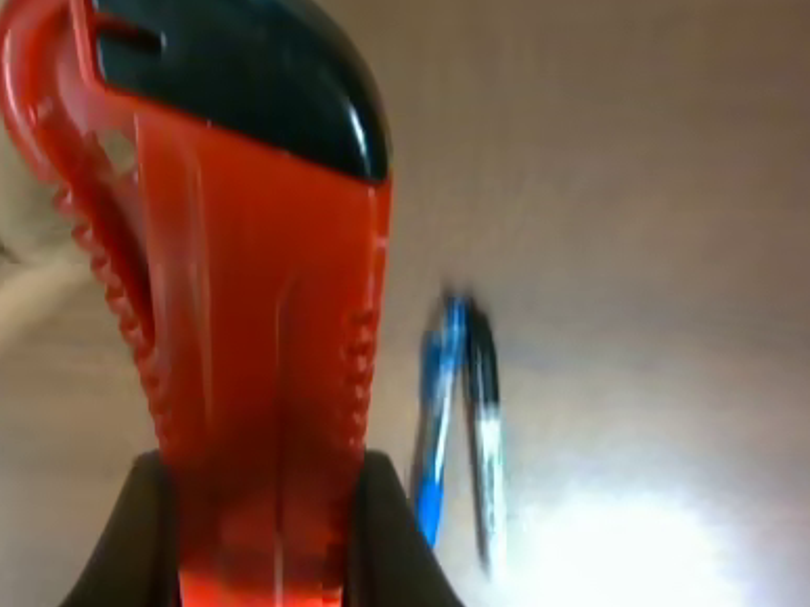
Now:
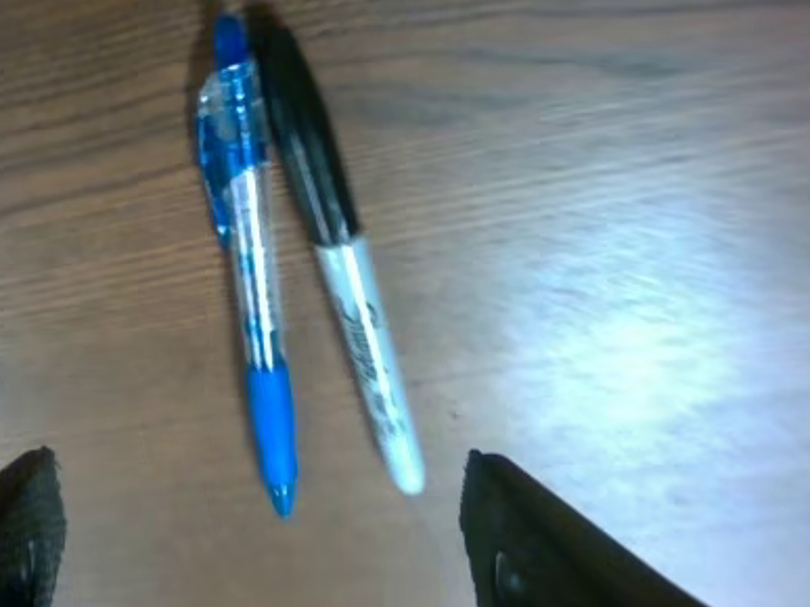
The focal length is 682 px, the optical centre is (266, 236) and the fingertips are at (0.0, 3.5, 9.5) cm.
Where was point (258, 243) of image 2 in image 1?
[446, 412]
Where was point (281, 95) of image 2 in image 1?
[476, 338]
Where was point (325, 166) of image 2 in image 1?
[491, 378]
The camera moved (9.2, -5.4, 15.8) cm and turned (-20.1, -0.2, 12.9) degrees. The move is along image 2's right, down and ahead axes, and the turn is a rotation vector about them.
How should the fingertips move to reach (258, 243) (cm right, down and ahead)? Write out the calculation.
Match in image 1: (446, 412)
Lens distortion: small
Corrected for the turn = (446, 412) rotated by (20.1, 0.2, -12.9) degrees = (453, 127)
Parallax in x = 453 - 258 = 195 px
Pixels from centre = 453 - 266 = 187 px
Depth = (focal length · move right - pixels from centre · move ahead) / parallax = (682 · 9.2 - 187 · 15.8) / 195 = (6274.4 - 2954.6) / 195 = 3319.8 / 195 = 17.0 cm
Right of the camera = (x - centre x) · depth / focal length = (258 - 266) · 17.0 / 682 = -0.2 cm
Down from the camera = (y - centre y) · depth / focal length = (243 - 236) · 17.0 / 682 = 0.2 cm
From the fingertips = (right, down, depth) - fingertips = (-0.2, 0.2, 17.0) - (0.0, 3.5, 9.5) = (-0.2, -3.3, 7.5) cm
Would closing now pinch that exact spot? no
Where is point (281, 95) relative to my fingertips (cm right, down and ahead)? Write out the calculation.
Match in image 1: (476, 338)
Lens distortion: small
Corrected for the turn = (476, 338) rotated by (20.1, 0.2, -12.9) degrees = (474, 47)
Parallax in x = 474 - 281 = 193 px
Pixels from centre = 474 - 266 = 208 px
Depth = (focal length · move right - pixels from centre · move ahead) / parallax = (682 · 9.2 - 208 · 15.8) / 193 = (6274.4 - 3286.4) / 193 = 2988 / 193 = 15.5 cm
Right of the camera = (x - centre x) · depth / focal length = (281 - 266) · 15.5 / 682 = 0.3 cm
Down from the camera = (y - centre y) · depth / focal length = (95 - 236) · 15.5 / 682 = -3.2 cm
From the fingertips = (right, down, depth) - fingertips = (0.3, -3.2, 15.5) - (0.0, 3.5, 9.5) = (0.3, -6.7, 6.0) cm
Would closing now pinch that exact spot? no
